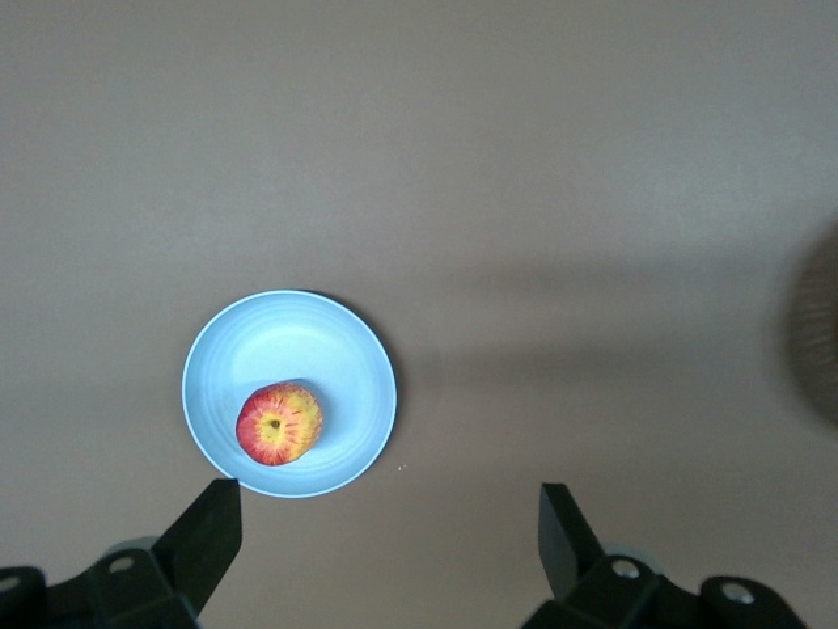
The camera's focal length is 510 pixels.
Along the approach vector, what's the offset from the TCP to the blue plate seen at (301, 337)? 32.0 cm more.
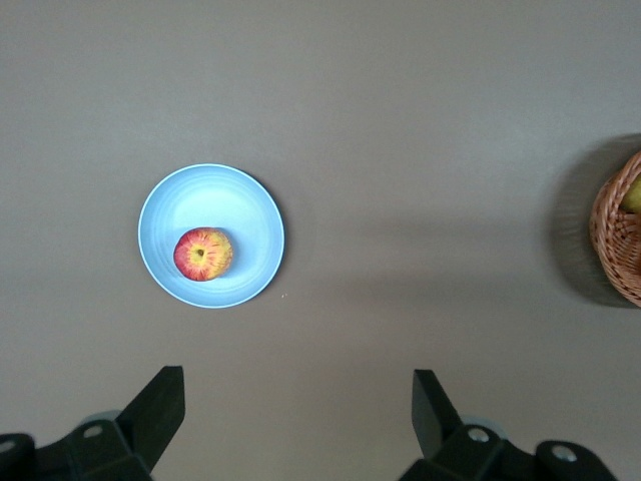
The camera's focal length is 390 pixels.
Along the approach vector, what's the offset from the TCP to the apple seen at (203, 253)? 33.5 cm more.
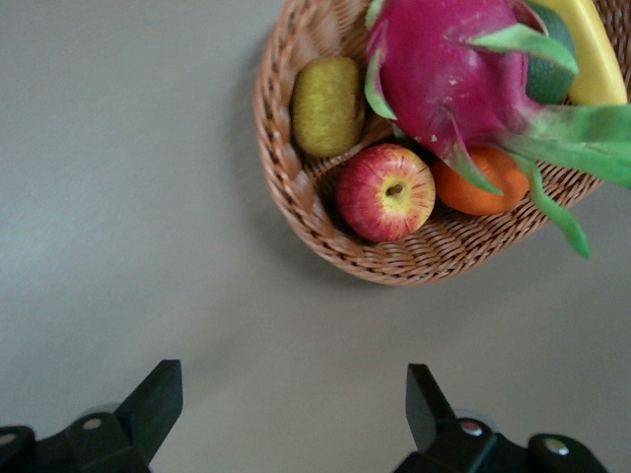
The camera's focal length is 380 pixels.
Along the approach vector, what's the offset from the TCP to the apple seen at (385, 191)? 11.3 cm more.
